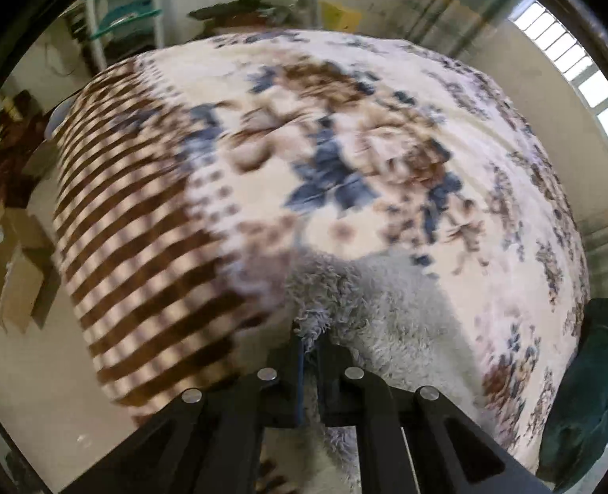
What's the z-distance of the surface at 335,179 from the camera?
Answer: It's 27.5 centimetres away.
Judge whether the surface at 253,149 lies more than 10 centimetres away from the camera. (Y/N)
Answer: Y
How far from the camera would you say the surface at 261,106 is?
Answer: 28.3 centimetres, roughly.
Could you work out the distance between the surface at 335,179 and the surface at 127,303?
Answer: roughly 25.9 centimetres
